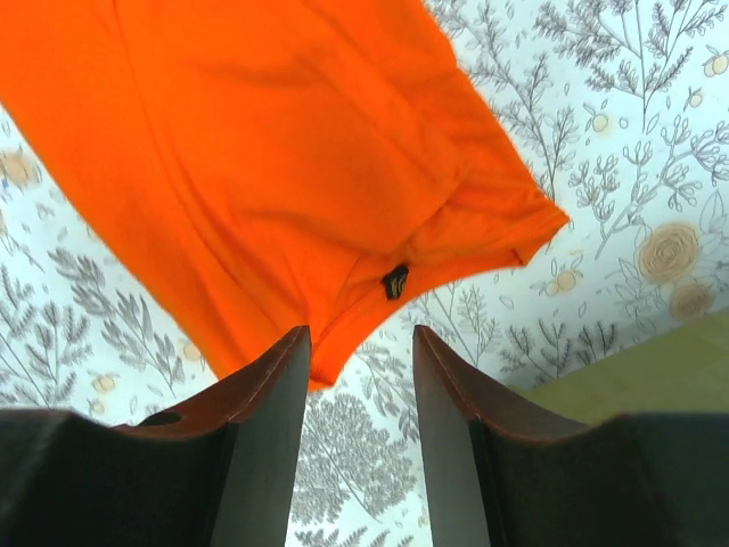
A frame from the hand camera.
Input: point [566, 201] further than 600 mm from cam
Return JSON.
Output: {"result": false}
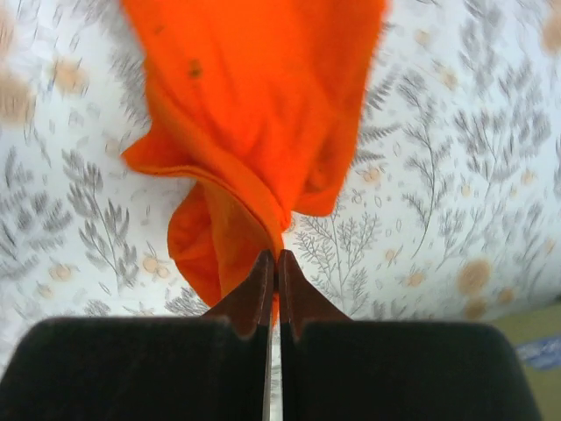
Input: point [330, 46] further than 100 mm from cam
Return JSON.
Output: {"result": true}
